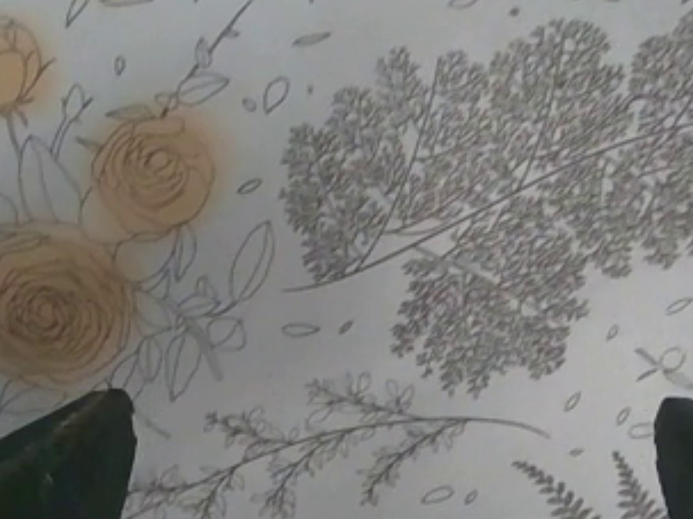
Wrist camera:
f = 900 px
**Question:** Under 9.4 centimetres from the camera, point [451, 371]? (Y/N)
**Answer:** N.

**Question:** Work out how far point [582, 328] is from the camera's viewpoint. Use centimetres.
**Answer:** 23.1 centimetres.

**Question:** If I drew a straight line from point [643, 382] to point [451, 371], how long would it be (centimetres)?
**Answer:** Somewhere around 5.3 centimetres.

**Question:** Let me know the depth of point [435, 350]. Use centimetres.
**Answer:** I'd estimate 22.8 centimetres.

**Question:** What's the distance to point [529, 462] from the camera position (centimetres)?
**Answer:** 23.7 centimetres, roughly.

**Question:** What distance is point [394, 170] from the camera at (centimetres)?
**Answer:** It's about 21.8 centimetres away.

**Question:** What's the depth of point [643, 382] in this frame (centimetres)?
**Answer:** Its depth is about 23.6 centimetres.

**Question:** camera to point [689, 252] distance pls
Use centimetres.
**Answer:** The depth is 23.0 centimetres.

